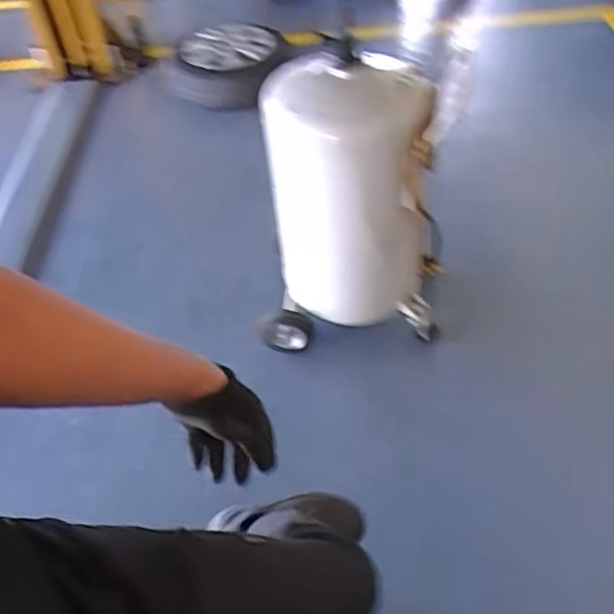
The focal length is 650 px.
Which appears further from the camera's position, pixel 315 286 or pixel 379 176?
pixel 315 286

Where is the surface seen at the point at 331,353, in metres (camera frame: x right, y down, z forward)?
(0.069, 0.124, 1.791)

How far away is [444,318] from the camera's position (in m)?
2.143

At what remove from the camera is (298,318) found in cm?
171.1

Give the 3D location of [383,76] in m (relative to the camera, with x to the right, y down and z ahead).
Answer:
(0.169, -0.504, 1.397)

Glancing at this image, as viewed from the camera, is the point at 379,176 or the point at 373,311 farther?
the point at 373,311

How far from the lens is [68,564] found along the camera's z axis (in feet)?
1.590

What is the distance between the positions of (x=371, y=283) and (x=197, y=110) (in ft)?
4.048

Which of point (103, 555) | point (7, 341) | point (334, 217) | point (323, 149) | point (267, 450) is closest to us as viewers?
point (7, 341)

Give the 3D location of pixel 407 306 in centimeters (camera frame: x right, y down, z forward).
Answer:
(26.3, -0.3, 168.7)

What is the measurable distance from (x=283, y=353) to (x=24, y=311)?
1.364 m

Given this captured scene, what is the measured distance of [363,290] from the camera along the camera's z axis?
1813mm

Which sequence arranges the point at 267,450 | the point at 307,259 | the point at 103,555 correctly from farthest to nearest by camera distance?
1. the point at 307,259
2. the point at 267,450
3. the point at 103,555

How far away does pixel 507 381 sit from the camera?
1.707 meters

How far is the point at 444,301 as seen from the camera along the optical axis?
6.879ft

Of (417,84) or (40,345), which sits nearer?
(40,345)

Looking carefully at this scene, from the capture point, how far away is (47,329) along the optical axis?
0.465 metres

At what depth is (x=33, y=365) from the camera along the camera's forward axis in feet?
1.524

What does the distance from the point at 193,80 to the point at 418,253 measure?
1.441 meters

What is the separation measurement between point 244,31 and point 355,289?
1383 millimetres

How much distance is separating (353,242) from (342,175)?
254mm

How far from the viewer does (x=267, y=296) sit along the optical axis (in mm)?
2123

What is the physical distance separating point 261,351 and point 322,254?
0.313 metres
